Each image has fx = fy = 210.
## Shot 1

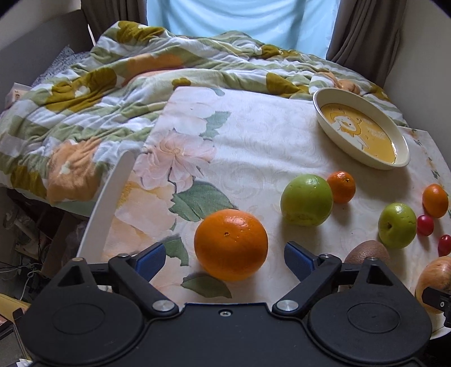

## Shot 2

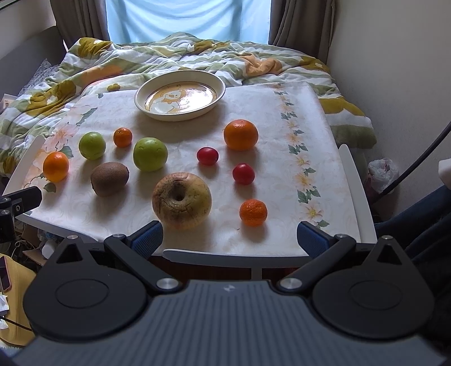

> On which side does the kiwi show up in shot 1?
right
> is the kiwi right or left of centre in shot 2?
left
